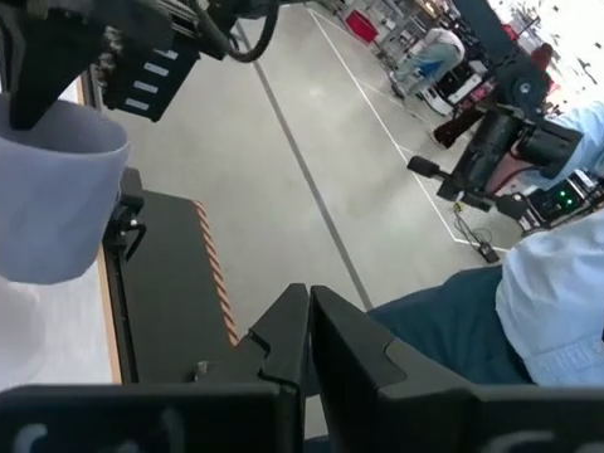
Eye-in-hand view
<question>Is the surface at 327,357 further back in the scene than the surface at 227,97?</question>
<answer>no</answer>
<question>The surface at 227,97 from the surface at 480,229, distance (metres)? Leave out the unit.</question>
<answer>2.81</answer>
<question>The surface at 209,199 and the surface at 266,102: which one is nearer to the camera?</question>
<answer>surface at 209,199</answer>
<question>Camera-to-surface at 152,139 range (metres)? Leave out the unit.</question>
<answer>2.03</answer>
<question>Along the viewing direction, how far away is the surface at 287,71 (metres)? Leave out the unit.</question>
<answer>3.79</answer>
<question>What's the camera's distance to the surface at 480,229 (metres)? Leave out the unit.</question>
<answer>4.15</answer>
